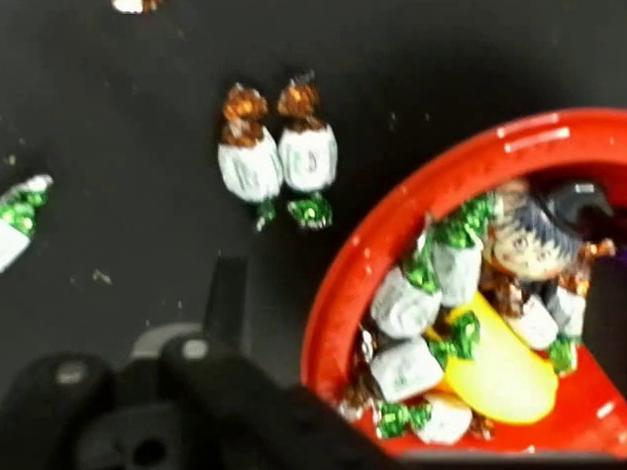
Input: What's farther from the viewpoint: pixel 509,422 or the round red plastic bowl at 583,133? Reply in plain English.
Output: Depth comparison of pixel 509,422 and the round red plastic bowl at 583,133: the farther is pixel 509,422.
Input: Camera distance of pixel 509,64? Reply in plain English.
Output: Relative to the camera, pixel 509,64 sits at a depth of 27.7 cm.
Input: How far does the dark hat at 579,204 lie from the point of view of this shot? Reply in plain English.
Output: The estimated depth of the dark hat at 579,204 from the camera is 25.2 cm.
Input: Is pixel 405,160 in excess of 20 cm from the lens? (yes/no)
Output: Yes.
